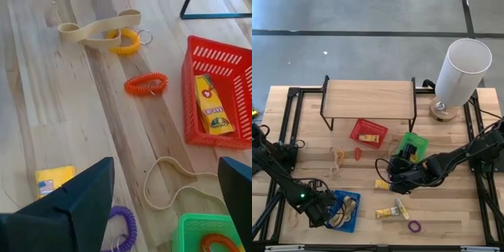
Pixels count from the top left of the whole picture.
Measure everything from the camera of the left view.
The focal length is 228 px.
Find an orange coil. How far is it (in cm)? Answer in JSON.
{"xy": [146, 84], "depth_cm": 32.4}
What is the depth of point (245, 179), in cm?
8.1
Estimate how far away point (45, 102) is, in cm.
27.6
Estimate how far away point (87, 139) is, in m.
0.270
